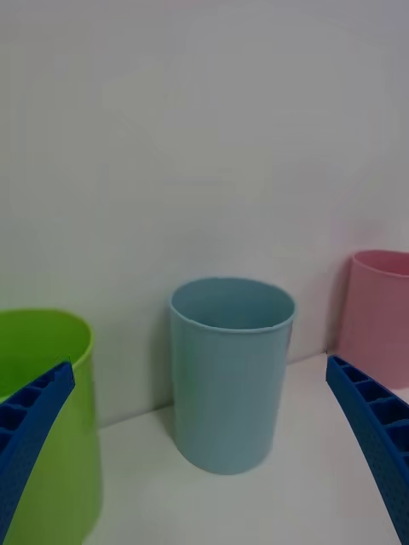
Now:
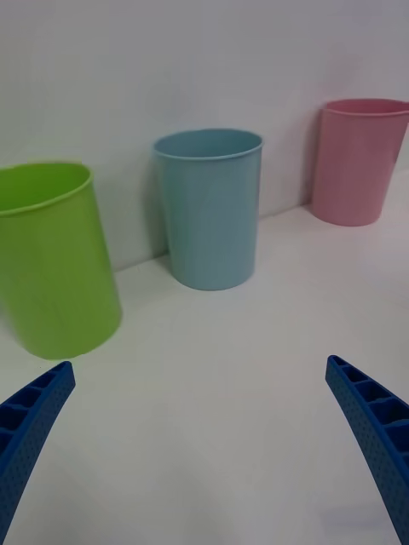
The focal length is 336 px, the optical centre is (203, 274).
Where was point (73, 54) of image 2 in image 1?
[96, 204]
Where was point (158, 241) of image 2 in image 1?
[162, 391]
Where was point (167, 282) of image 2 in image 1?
[166, 451]
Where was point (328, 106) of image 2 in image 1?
[356, 256]
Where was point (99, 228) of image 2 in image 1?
[89, 405]
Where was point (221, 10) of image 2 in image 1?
[254, 169]
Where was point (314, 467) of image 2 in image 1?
out of view
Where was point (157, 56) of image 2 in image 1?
[184, 208]
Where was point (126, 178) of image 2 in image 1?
[134, 324]
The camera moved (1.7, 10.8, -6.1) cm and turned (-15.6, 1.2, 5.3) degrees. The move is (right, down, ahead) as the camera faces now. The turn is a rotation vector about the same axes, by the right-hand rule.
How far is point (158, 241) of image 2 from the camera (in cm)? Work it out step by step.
In image 1: (162, 391)
Lens distortion: small
With the camera's turn undone = (162, 391) rotated by (15.6, -1.2, -5.3) degrees = (164, 299)
Disparity in y = 299 - 241 = 58 px
Pixels from centre = 299 - 274 = 25 px
Depth = (focal length * move down - pixels from centre * move ahead) / disparity = (336 * 10.8 - 25 * (-6.1)) / 58 = (3628.8 - (-152.5)) / 58 = 3781.3 / 58 = 65.2 cm
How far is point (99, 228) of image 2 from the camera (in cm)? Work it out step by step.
In image 1: (89, 405)
Lens distortion: small
With the camera's turn undone = (89, 405) rotated by (15.6, -1.2, -5.3) degrees = (97, 318)
Disparity in y = 318 - 228 = 90 px
Pixels from centre = 318 - 274 = 44 px
Depth = (focal length * move down - pixels from centre * move ahead) / disparity = (336 * 10.8 - 44 * (-6.1)) / 90 = (3628.8 - (-268.4)) / 90 = 3897.2 / 90 = 43.3 cm
